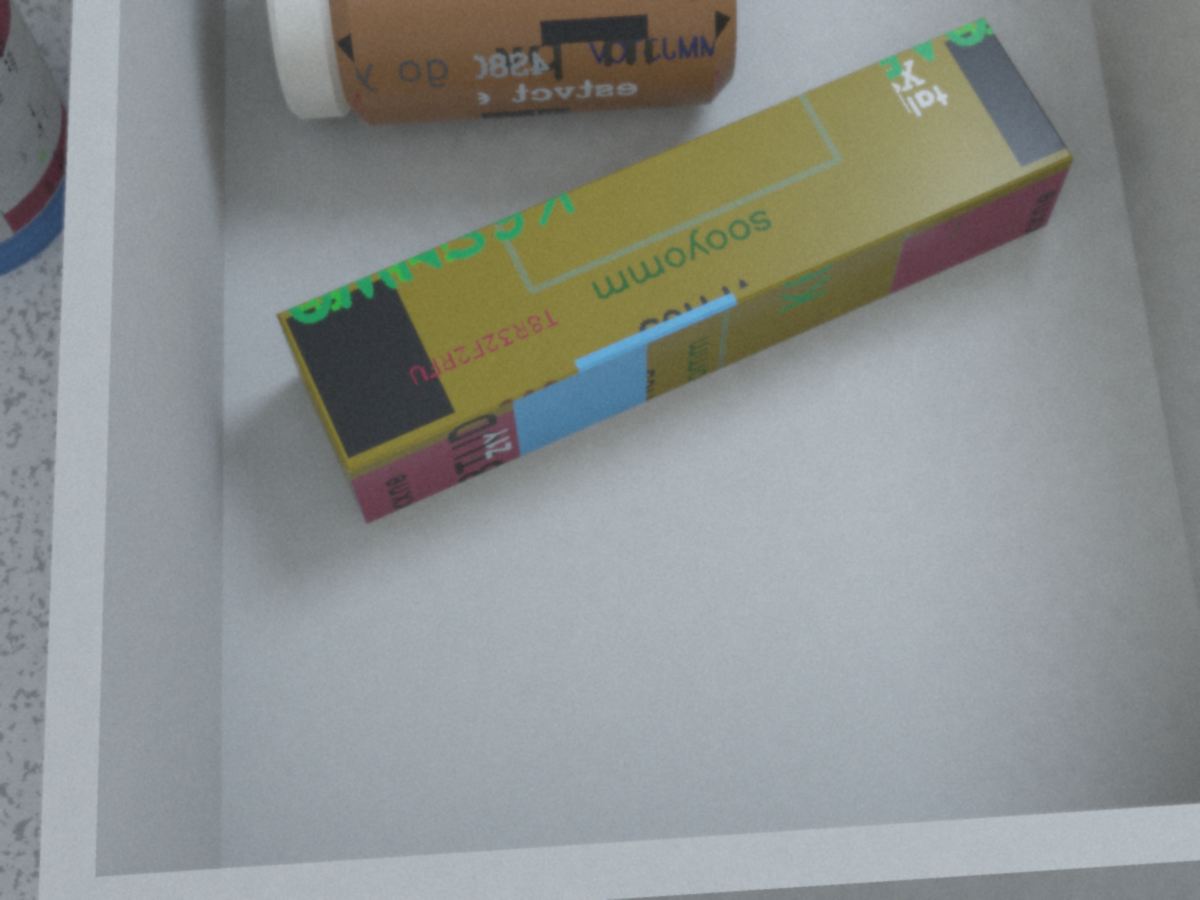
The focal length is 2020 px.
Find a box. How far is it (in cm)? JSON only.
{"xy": [674, 267], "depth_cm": 49.2}
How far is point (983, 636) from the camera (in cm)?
49.5
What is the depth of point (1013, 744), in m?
0.485
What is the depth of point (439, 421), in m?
0.478
